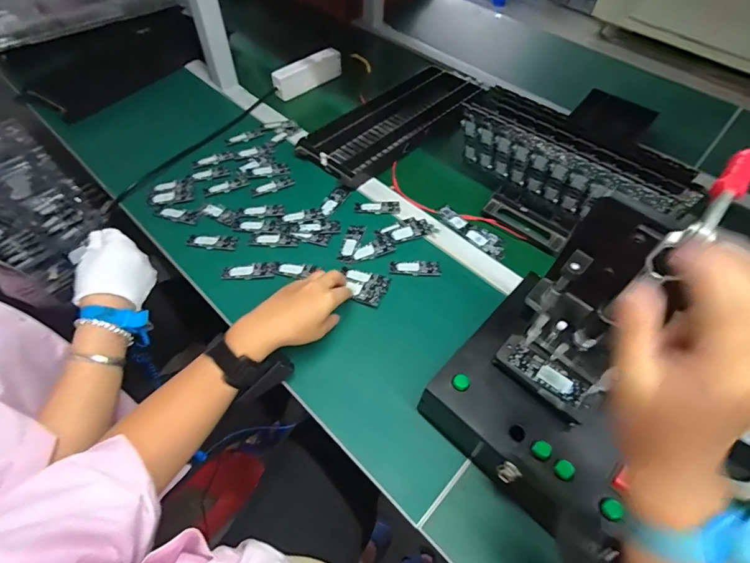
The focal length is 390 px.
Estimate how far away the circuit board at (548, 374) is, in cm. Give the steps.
Edges: (508, 343), (582, 399)
Actual size: about 9.1 cm
Size in the image = sqrt((582 - 508)^2 + (399 - 343)^2) = 93 px
Distance = focal length * actual size / size in the image = 390 * 9.1 / 93 = 38.2 cm
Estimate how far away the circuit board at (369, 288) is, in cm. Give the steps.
Edges: (342, 269), (389, 284)
Actual size: about 7.0 cm
Size in the image = sqrt((389 - 342)^2 + (284 - 269)^2) = 49 px
Distance = focal length * actual size / size in the image = 390 * 7.0 / 49 = 55.7 cm
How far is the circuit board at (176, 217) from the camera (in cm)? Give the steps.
Edges: (155, 212), (197, 220)
Actual size: about 6.6 cm
Size in the image = sqrt((197 - 155)^2 + (220 - 212)^2) = 43 px
Distance = focal length * actual size / size in the image = 390 * 6.6 / 43 = 59.9 cm
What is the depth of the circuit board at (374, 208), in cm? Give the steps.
Edges: (354, 208), (400, 207)
Actual size: about 7.4 cm
Size in the image = sqrt((400 - 354)^2 + (208 - 207)^2) = 46 px
Distance = focal length * actual size / size in the image = 390 * 7.4 / 46 = 62.7 cm
